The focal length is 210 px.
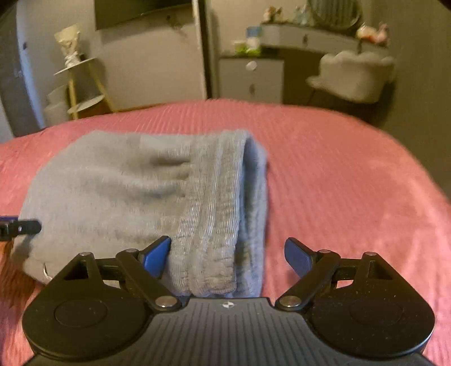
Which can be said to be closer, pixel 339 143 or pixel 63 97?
pixel 339 143

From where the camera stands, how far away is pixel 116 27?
4.528ft

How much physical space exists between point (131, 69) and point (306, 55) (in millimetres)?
1629

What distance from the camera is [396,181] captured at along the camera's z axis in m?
0.28

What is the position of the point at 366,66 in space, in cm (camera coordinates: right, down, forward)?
(77.2, -69.3, 84.1)

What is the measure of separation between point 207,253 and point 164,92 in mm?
2081

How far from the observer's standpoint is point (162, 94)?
1.87m

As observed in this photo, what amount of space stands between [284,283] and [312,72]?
1.45 metres

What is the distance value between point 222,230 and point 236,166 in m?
0.06

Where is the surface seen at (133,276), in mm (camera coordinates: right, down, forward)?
(-35, 32, 68)

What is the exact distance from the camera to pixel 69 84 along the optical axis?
1.45 m

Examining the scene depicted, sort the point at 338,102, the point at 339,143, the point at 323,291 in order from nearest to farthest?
1. the point at 323,291
2. the point at 339,143
3. the point at 338,102

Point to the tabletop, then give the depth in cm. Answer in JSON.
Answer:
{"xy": [310, 35], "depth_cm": 100.1}

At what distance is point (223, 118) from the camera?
42.0 centimetres

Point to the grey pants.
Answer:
(118,191)

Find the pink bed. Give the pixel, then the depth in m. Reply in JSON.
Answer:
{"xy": [352, 174], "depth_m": 0.288}

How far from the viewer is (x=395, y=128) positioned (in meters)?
1.04

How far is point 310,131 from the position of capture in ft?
1.25

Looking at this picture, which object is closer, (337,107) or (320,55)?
(320,55)

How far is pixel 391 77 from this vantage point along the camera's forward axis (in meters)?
0.98
